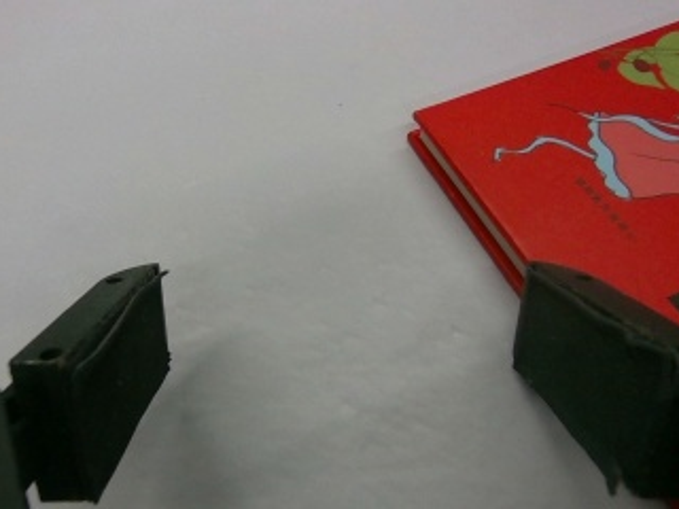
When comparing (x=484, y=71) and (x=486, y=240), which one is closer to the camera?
(x=486, y=240)

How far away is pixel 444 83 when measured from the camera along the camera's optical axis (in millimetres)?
154

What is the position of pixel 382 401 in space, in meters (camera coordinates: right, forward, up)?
(0.009, 0.101, -0.032)

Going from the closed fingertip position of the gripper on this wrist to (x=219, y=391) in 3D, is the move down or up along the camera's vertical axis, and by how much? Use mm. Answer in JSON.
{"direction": "down", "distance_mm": 24}

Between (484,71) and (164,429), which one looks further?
(484,71)

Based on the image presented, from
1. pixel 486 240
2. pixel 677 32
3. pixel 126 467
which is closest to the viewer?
pixel 126 467

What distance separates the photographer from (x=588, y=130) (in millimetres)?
124

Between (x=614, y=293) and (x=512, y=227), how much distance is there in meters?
0.035

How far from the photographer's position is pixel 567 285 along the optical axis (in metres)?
0.079

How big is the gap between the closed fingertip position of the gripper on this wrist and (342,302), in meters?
0.004

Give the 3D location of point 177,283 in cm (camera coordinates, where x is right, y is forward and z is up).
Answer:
(-4.3, 11.8, -0.8)

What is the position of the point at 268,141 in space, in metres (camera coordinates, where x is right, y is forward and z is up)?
(-0.023, 0.144, 0.036)

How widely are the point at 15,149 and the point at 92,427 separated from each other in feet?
0.419

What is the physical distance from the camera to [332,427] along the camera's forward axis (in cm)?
9.9

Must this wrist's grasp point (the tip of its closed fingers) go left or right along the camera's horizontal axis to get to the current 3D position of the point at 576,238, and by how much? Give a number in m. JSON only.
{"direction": "right", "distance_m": 0.052}

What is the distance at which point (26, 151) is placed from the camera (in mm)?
147

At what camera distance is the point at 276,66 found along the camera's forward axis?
0.535 ft

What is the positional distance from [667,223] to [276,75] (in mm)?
123

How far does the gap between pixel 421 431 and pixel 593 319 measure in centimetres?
4.3

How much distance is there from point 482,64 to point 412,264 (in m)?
0.082

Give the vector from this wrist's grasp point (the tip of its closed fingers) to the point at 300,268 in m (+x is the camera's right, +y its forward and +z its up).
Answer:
(-0.011, 0.006, 0.004)

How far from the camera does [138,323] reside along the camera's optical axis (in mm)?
77

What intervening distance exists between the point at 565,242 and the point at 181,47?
151mm

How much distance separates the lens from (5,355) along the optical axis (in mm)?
109

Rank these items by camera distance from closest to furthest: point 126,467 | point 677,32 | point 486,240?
point 126,467
point 486,240
point 677,32

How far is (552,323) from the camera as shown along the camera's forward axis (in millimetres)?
80

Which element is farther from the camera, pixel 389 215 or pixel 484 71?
pixel 484 71
